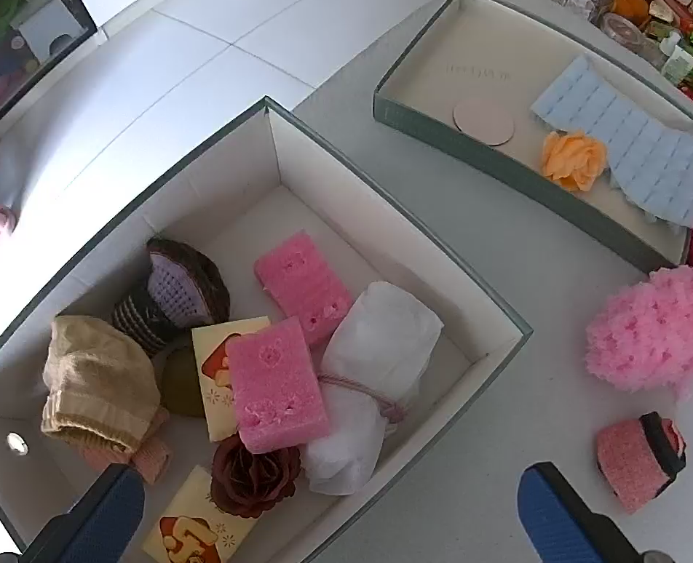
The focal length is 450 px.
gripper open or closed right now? Open, jaws wide apart
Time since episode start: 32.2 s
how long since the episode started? 32.2 s
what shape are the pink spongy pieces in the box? Rectangular blocks
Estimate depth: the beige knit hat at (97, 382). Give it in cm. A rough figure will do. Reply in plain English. Maybe 21 cm.
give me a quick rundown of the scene A deep box with a pale interior sits on a grey surface, holding pink blocks, knit items, printed yellow cards, a dark red fabric flower and a white wrapped bundle. A shallower tray at the upper right has a light blue padded sheet, an orange flower and a pale disc. A fluffy pink item and a small reddish piece with black trim lie on the surface to the right.
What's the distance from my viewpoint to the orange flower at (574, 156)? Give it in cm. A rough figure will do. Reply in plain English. 31 cm from the camera.
